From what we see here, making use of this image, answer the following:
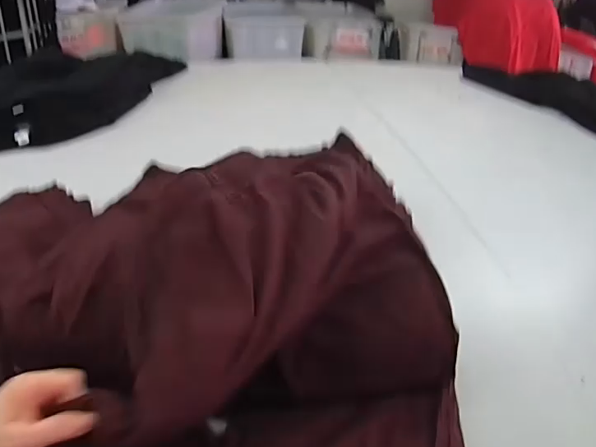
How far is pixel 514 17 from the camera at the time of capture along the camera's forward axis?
4526mm

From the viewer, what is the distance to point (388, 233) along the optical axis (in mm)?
639

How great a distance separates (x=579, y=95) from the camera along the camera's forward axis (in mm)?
1948

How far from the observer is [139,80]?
5.289 ft

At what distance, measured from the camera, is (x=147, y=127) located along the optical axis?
1420 mm

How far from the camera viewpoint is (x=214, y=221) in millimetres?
436

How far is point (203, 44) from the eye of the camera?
4157 mm

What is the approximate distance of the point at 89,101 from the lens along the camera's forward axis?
1419mm
